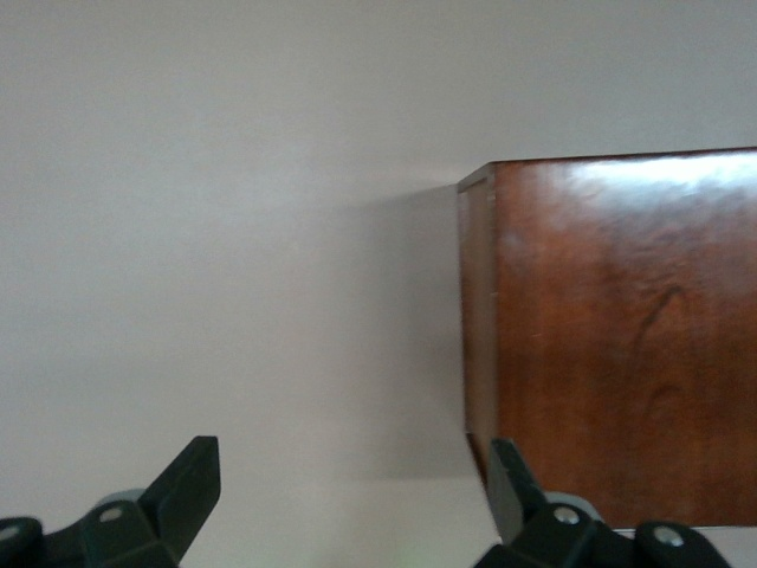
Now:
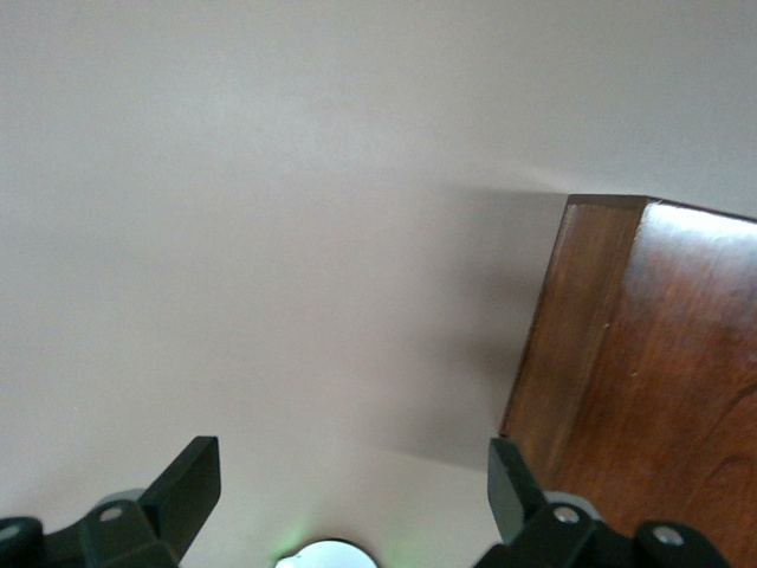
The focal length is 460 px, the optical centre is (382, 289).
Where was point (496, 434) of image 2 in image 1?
[463, 435]
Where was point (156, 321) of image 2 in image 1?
[103, 415]
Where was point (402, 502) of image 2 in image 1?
[394, 530]
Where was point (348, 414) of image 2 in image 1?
[314, 456]
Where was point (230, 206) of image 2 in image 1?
[143, 284]
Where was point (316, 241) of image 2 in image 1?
[234, 295]
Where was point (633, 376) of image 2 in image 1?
[537, 337]
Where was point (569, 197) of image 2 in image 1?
[457, 185]
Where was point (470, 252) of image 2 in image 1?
[382, 264]
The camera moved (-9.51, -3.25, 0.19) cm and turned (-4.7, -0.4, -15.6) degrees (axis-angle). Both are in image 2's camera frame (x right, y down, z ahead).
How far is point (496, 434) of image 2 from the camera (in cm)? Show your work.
Same point in image 1: (463, 435)
Lens distortion: small
Corrected for the turn = (463, 435) rotated by (4.7, 0.4, 15.6) degrees = (428, 411)
Parallax in x = 428 - 496 = -68 px
Pixels from centre = 428 - 382 = 46 px
Depth = (focal length * move right - pixels from centre * move ahead) / parallax = (460 * (-9.51) - 46 * 0.19) / (-68) = (-4374.6 - 8.74) / (-68) = -4383.34 / (-68) = 64.5 cm
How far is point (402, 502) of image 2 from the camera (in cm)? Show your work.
Same point in image 1: (394, 530)
Lens distortion: small
Corrected for the turn = (394, 530) rotated by (4.7, 0.4, 15.6) degrees = (339, 479)
Parallax in x = 339 - 402 = -63 px
Pixels from centre = 339 - 382 = -43 px
Depth = (focal length * move right - pixels from centre * move ahead) / parallax = (460 * (-9.51) - (-43) * 0.19) / (-63) = (-4374.6 - (-8.17)) / (-63) = -4366.43 / (-63) = 69.3 cm
